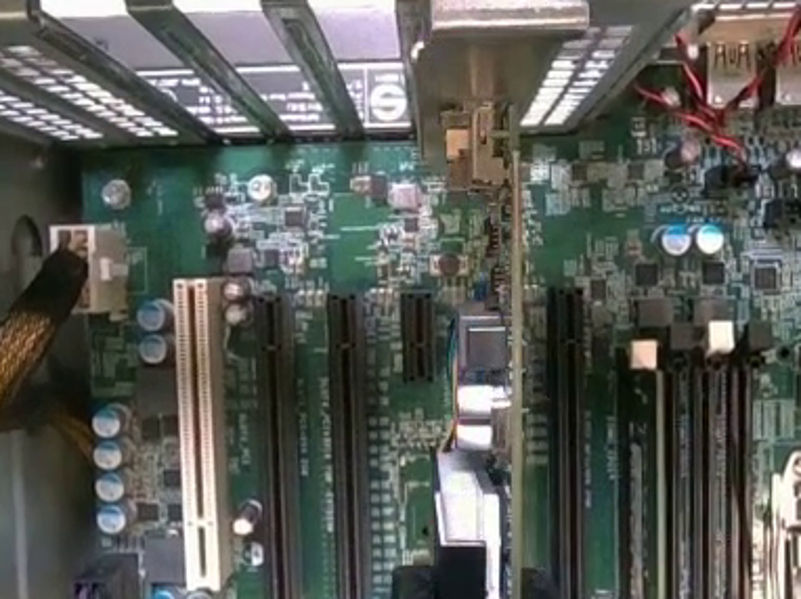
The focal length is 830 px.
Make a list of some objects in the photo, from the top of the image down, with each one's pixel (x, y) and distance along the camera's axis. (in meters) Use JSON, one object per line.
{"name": "white PCI slot", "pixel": [198, 302], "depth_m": 0.222}
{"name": "blue capacitor", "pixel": [152, 317], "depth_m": 0.228}
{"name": "black RAM slot", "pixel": [418, 334], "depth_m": 0.228}
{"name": "blue capacitor", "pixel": [110, 486], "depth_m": 0.228}
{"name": "blue capacitor", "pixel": [112, 520], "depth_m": 0.229}

